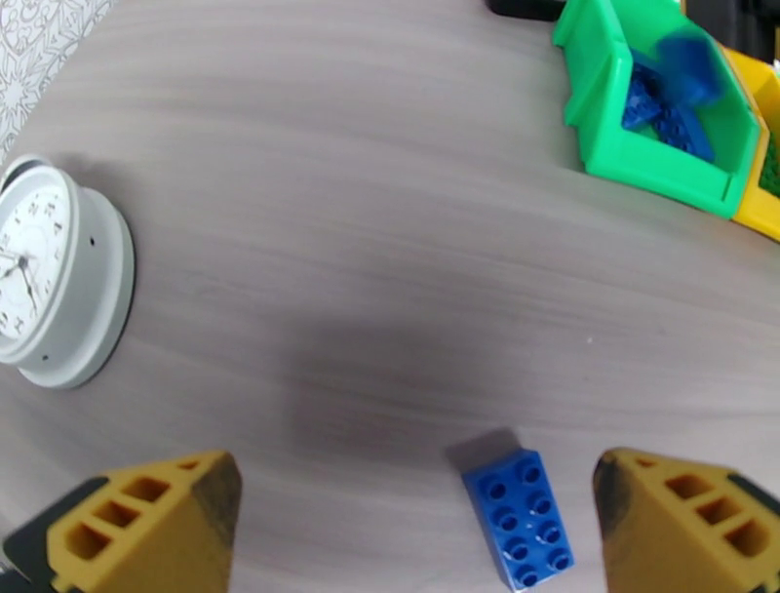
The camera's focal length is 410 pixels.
In the end effector frame, the vertical misalignment between the approach axis and the white alarm clock is four centimetres up.
The blue lego at pixel (x=510, y=491) lies roughly eight centimetres from the fingertips.
The axial distance from the jaws to the white alarm clock is six centimetres.
